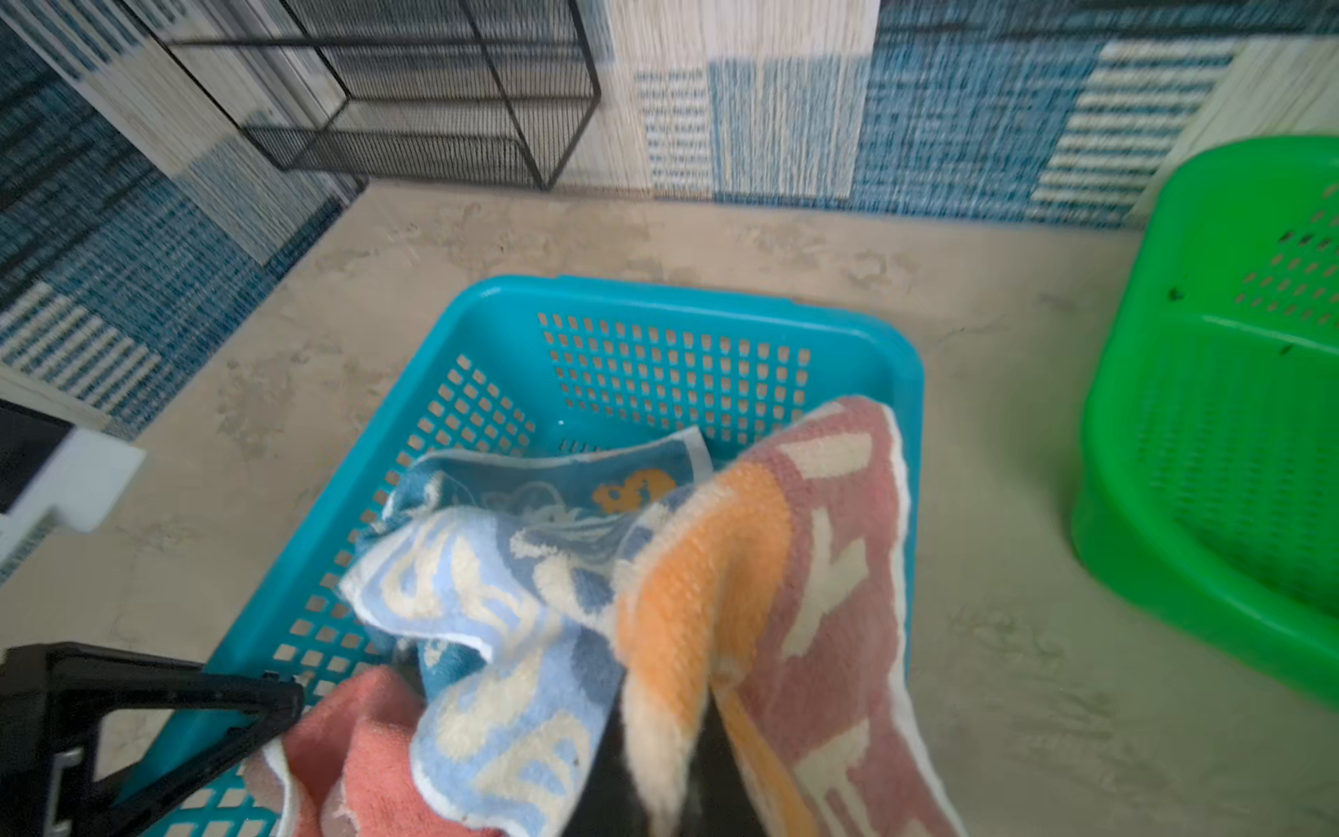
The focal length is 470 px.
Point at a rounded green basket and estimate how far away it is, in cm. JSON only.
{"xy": [1206, 515], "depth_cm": 24.7}
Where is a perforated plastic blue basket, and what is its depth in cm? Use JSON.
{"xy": [565, 364], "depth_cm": 30.5}
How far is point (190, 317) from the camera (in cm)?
52.4
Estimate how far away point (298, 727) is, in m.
0.207
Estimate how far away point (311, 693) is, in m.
0.223
